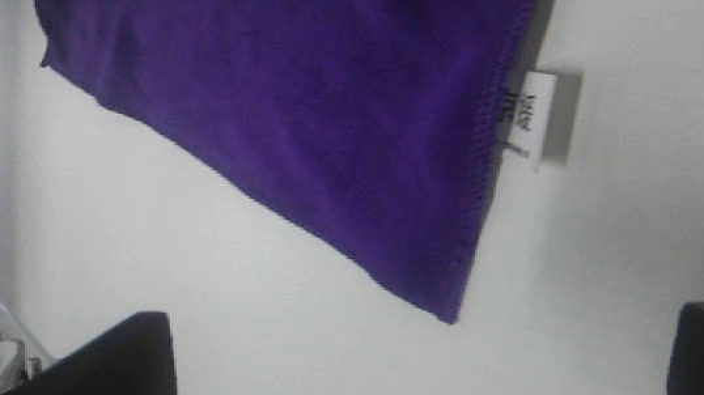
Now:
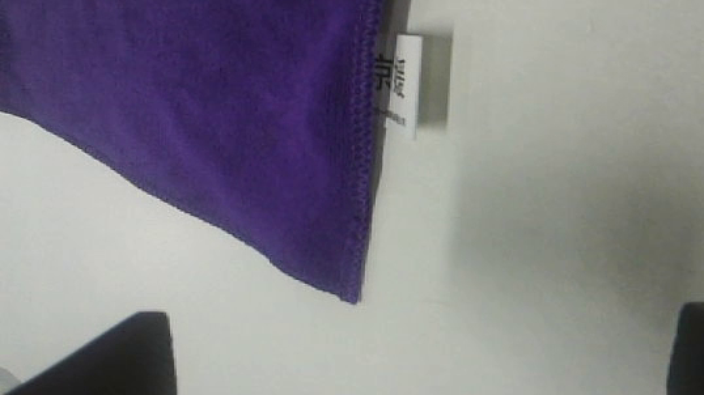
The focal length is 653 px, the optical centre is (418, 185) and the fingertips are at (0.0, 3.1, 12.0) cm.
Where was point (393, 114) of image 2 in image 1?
[513, 146]
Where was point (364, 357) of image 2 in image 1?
[454, 376]
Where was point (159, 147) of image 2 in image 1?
[271, 158]
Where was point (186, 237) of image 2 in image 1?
[287, 245]
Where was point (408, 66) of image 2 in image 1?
[538, 102]
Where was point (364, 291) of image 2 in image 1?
[462, 312]
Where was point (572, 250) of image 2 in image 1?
[664, 280]
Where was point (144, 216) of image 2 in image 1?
[247, 222]
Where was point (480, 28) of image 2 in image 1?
[613, 71]
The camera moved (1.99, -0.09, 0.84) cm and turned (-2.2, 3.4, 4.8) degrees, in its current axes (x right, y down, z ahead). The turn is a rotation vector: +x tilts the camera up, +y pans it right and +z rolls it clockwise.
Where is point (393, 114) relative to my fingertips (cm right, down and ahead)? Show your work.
Match in image 1: (513, 146)
Lens distortion: small
Corrected for the turn = (513, 146) rotated by (2.2, -3.4, -4.8) degrees = (469, 115)
Shift in x = 469 - 393 = 76 px
Pixels from centre = 469 - 418 = 51 px
Depth = (focal length * move right - pixels from centre * move ahead) / shift = (653 * 1.99 - 51 * 0.84) / 76 = (1299.47 - 42.84) / 76 = 1256.63 / 76 = 16.5 cm
Right of the camera = (x - centre x) * depth / focal length = (393 - 418) * 16.5 / 653 = -0.6 cm
Down from the camera = (y - centre y) * depth / focal length = (114 - 185) * 16.5 / 653 = -1.8 cm
From the fingertips = (right, down, depth) - fingertips = (-0.6, -1.8, 16.5) - (0.0, 3.1, 12.0) = (-0.6, -4.9, 4.5) cm
Between the fingers? no
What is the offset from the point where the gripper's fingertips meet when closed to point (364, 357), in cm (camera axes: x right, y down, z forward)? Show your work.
Match in image 1: (454, 376)
Lens distortion: small
Corrected for the turn = (454, 376) rotated by (2.2, -3.4, -4.8) degrees = (430, 347)
Shift in x = 430 - 364 = 66 px
Pixels from centre = 430 - 418 = 12 px
Depth = (focal length * move right - pixels from centre * move ahead) / shift = (653 * 1.99 - 12 * 0.84) / 66 = (1299.47 - 10.08) / 66 = 1289.39 / 66 = 19.5 cm
Right of the camera = (x - centre x) * depth / focal length = (364 - 418) * 19.5 / 653 = -1.6 cm
Down from the camera = (y - centre y) * depth / focal length = (357 - 185) * 19.5 / 653 = 5.1 cm
From the fingertips = (right, down, depth) - fingertips = (-1.6, 5.1, 19.5) - (0.0, 3.1, 12.0) = (-1.6, 2.0, 7.5) cm
Between the fingers? no
